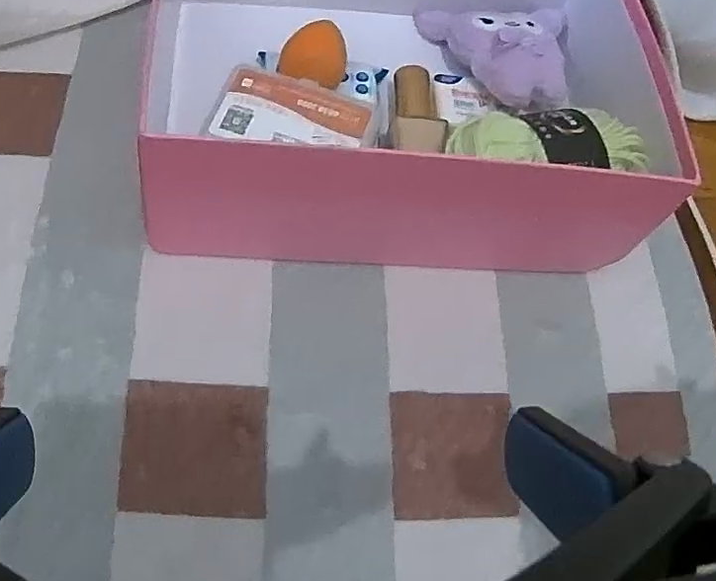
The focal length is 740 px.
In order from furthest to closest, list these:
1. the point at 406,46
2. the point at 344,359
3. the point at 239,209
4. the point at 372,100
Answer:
the point at 406,46, the point at 372,100, the point at 344,359, the point at 239,209

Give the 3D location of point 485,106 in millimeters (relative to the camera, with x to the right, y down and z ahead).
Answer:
(83, -116, 456)

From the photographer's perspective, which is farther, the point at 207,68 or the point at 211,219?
the point at 207,68

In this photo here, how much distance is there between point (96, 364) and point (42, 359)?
0.095ft

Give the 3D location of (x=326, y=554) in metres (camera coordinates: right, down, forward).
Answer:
(-0.012, 0.128, 0.340)

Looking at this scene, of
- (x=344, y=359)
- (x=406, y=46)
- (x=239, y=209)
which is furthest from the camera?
(x=406, y=46)

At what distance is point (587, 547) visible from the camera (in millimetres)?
77

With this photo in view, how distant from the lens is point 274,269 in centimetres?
40.3

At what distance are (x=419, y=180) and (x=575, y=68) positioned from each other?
22.5 centimetres

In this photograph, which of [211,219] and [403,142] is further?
[403,142]

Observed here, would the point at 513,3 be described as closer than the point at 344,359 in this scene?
No

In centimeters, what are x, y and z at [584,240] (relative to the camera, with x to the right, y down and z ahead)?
(12.8, -2.7, 40.1)

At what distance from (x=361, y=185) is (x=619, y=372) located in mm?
201

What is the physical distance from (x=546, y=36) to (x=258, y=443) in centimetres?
32.1

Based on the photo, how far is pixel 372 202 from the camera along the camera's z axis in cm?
35.2

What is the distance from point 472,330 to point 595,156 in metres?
0.119

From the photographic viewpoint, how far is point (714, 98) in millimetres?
530

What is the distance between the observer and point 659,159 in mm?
388

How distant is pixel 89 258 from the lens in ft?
1.256

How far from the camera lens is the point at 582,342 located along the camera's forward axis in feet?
1.395

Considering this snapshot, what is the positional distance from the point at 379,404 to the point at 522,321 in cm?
10.3

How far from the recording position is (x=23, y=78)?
42.8 cm

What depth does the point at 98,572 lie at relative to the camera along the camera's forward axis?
31.2 centimetres
